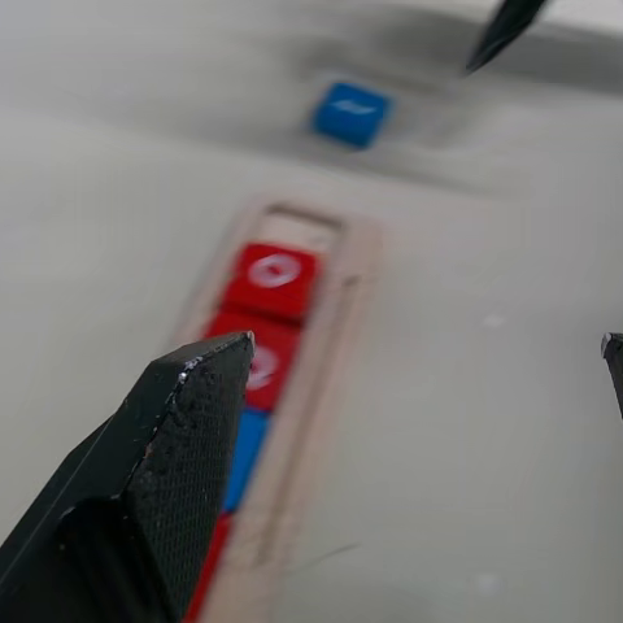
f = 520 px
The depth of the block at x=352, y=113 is 24 cm.
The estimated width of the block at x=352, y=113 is 3 cm.
